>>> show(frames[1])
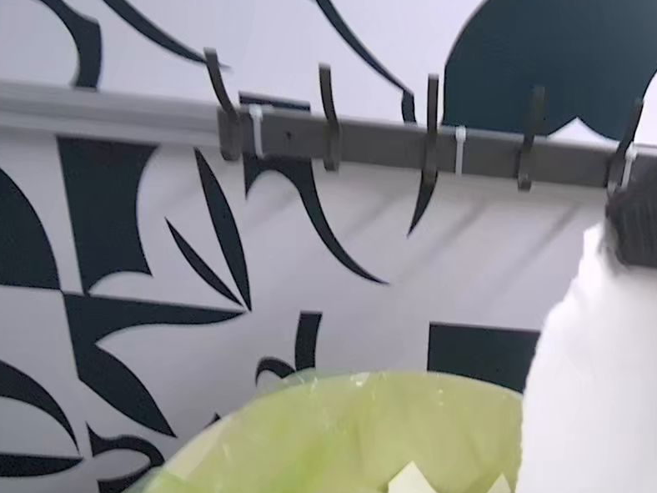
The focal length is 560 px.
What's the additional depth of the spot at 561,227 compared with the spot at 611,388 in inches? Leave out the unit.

13.5

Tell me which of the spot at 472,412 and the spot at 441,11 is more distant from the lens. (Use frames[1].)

spot at 441,11

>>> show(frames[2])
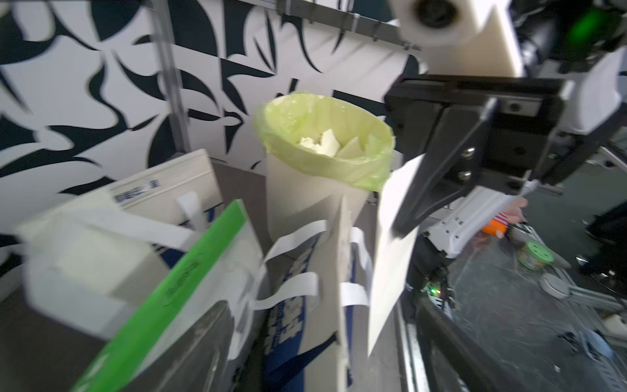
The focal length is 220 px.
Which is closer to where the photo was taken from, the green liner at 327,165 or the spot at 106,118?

green liner at 327,165

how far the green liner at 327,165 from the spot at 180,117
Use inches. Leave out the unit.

24.7

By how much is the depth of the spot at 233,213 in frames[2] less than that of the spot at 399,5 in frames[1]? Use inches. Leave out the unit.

7.4

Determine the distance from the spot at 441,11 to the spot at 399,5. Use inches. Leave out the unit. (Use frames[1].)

1.3

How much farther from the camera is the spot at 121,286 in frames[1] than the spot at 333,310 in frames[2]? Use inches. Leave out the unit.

14.3

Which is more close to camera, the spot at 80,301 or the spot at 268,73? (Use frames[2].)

spot at 80,301

